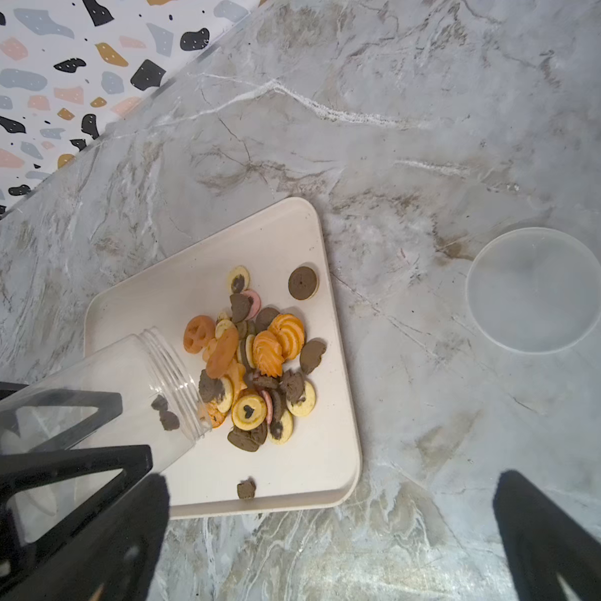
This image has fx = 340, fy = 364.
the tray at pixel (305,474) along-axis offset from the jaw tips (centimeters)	13.9
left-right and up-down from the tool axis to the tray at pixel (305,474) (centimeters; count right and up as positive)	-2.6, -17.6
